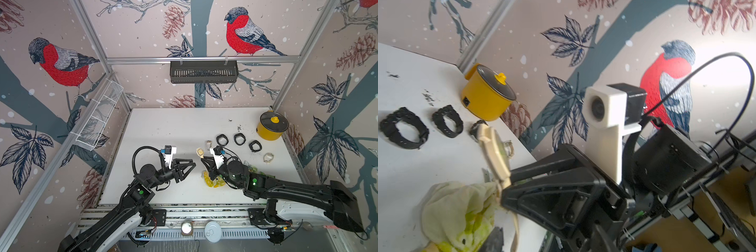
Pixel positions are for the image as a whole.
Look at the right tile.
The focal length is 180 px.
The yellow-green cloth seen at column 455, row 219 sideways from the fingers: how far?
Left by 6 in.

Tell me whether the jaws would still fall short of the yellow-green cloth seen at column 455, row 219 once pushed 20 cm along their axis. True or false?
False.

